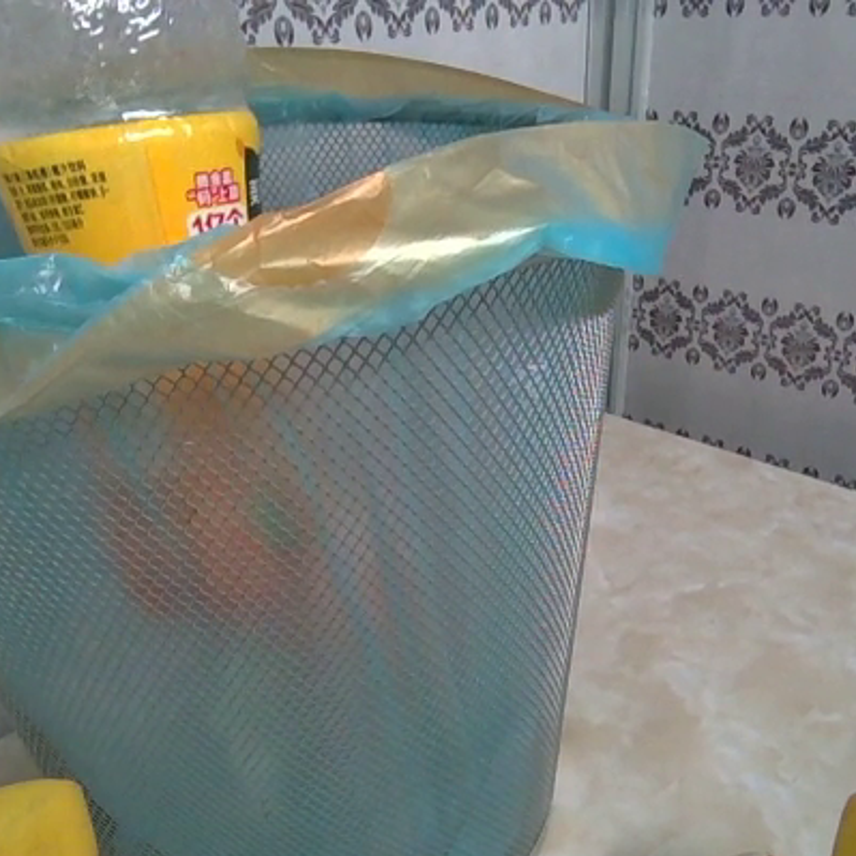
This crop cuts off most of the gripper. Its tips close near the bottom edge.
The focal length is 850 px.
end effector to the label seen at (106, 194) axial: 0.13 m
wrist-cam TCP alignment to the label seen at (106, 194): 0.08 m left, 0.06 m up
